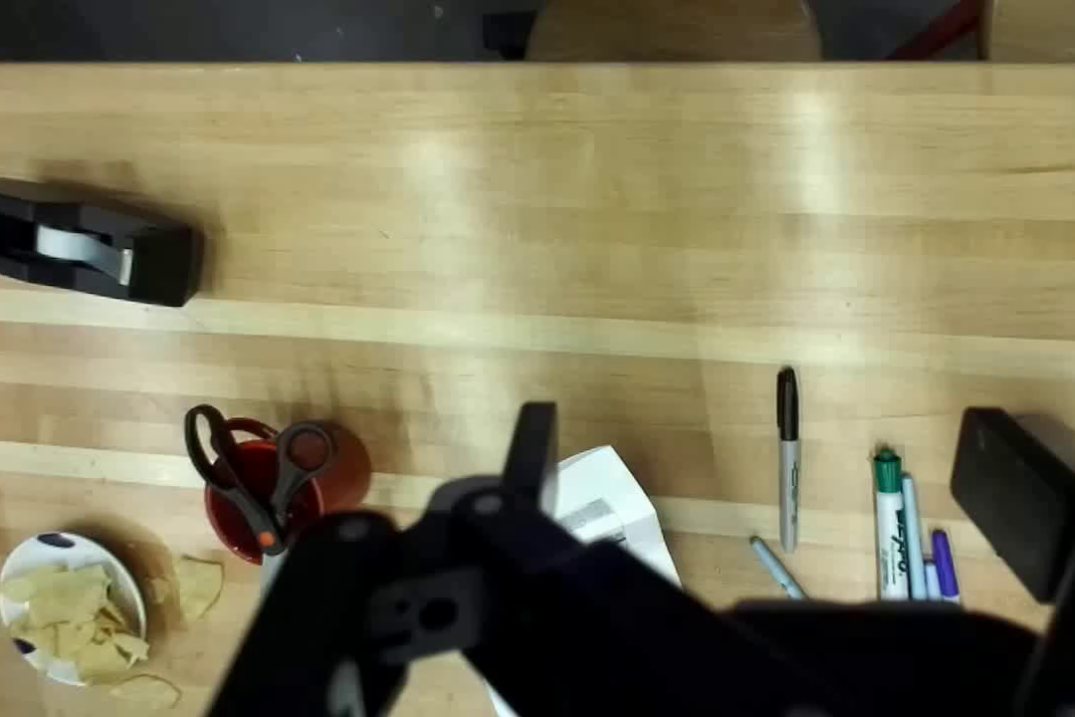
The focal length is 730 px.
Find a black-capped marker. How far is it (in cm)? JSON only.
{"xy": [790, 449], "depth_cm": 52.2}
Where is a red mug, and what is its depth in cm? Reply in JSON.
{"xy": [350, 472], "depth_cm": 54.8}
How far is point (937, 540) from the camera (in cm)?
51.8
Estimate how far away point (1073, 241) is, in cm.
48.6
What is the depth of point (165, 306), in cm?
53.5
